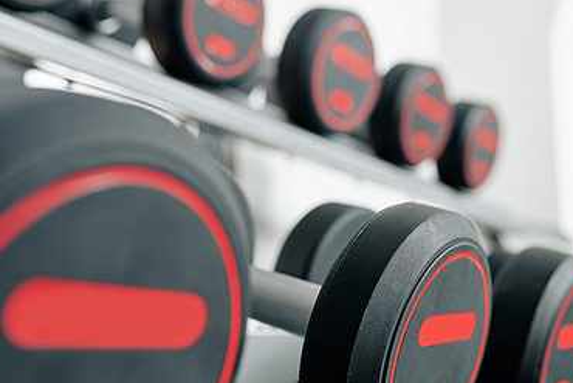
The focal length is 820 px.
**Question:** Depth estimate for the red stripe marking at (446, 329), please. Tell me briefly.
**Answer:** Its depth is about 19.7 inches.

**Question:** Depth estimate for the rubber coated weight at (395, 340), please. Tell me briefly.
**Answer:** Its depth is about 18.0 inches.

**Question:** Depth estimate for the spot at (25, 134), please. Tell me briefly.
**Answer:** Its depth is about 12.8 inches.

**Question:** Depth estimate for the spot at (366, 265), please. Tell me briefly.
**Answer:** Its depth is about 18.1 inches.

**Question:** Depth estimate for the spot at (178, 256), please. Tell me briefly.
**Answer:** Its depth is about 14.2 inches.

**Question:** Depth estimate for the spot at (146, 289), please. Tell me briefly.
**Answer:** Its depth is about 13.8 inches.

